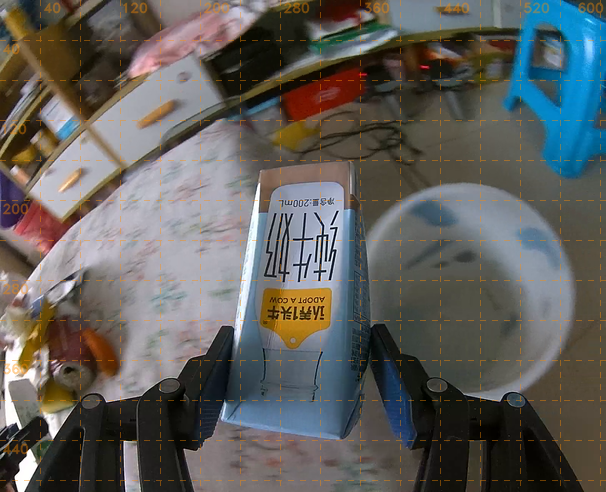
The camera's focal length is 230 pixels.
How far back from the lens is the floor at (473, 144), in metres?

Depth: 0.547 metres.

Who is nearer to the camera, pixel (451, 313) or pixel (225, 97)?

It looks like pixel (451, 313) is nearer.

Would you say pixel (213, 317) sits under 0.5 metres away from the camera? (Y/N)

Y

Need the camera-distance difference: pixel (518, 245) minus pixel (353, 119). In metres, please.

Something like -0.529 metres.

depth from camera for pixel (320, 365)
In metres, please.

0.087 metres or so.

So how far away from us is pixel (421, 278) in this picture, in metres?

Its depth is about 0.301 metres.

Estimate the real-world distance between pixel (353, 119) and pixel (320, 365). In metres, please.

I'd say 0.799 metres.

